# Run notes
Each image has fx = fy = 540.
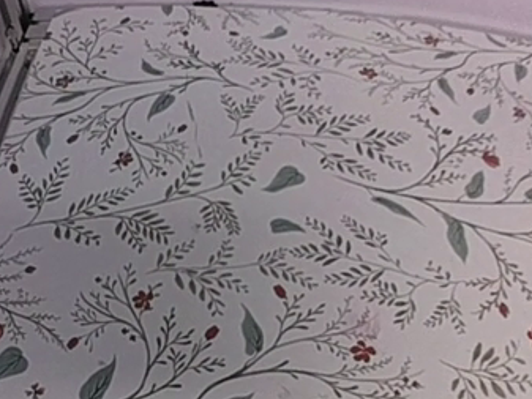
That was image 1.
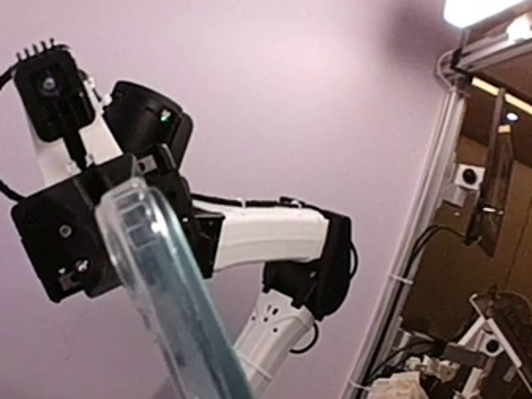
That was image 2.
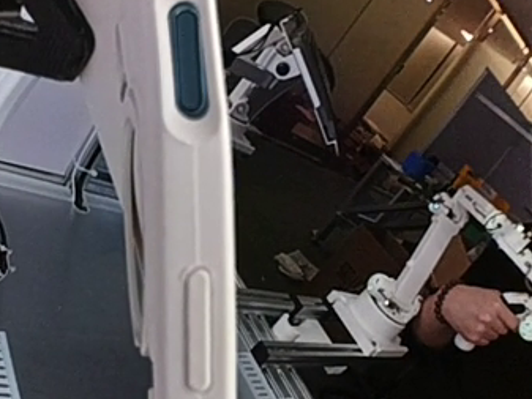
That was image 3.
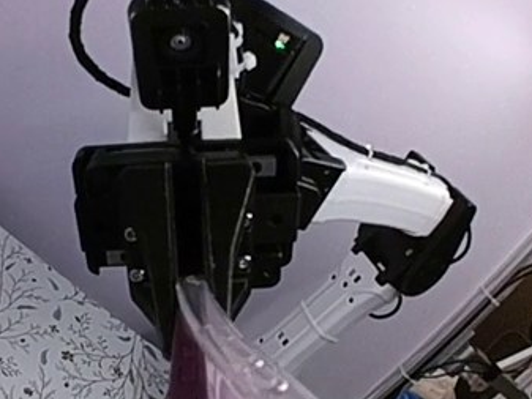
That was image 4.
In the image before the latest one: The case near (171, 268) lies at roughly 6.6 centimeters from the camera.
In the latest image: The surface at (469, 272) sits 77.5 centimeters from the camera.
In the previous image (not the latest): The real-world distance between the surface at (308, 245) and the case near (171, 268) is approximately 355.6 centimeters.
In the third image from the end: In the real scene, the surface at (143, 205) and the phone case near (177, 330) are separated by 2.8 centimeters, point to point.
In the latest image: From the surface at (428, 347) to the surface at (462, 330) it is 5.9 centimeters.
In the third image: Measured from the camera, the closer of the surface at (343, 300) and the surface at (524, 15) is the surface at (343, 300).
